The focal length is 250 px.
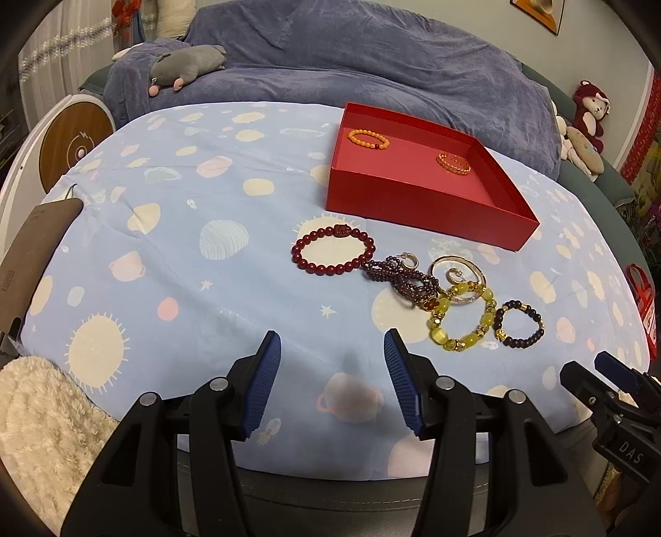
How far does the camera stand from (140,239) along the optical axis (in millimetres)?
192

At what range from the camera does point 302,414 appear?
0.434ft

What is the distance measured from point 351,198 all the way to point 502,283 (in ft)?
0.576

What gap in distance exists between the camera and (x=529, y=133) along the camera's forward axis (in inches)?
33.41

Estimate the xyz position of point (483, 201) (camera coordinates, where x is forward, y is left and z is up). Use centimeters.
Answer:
(30.8, -21.9, 9.6)

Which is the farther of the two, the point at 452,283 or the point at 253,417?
the point at 452,283

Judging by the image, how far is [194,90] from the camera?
72.7 cm

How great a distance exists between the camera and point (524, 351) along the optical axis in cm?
17.1

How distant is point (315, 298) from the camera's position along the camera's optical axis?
18.5cm

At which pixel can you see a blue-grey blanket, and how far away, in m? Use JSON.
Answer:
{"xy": [331, 54], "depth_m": 0.926}

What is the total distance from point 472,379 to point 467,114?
1125 mm

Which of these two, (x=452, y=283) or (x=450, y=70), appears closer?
(x=452, y=283)

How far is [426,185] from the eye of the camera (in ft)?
0.999

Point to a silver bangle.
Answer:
[457, 273]

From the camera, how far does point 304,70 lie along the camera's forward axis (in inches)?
35.92

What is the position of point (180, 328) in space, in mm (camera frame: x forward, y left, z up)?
(153, 106, -42)

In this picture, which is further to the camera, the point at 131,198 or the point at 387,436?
the point at 131,198

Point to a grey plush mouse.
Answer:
(186, 66)

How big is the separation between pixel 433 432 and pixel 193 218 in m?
0.247

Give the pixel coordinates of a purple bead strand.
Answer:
(407, 279)

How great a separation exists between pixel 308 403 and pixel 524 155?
1.282 metres

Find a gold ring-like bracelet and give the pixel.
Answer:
(455, 162)

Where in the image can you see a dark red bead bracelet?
(334, 250)
